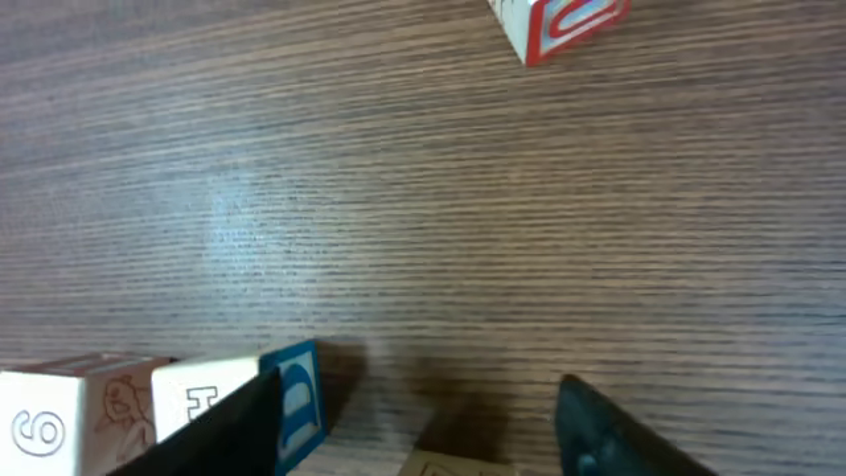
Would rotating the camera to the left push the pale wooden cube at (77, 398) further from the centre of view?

no

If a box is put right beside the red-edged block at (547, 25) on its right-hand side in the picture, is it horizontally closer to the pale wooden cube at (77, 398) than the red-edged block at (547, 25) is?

no

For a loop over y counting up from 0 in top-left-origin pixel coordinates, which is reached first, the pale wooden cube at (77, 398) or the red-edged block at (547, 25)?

the red-edged block

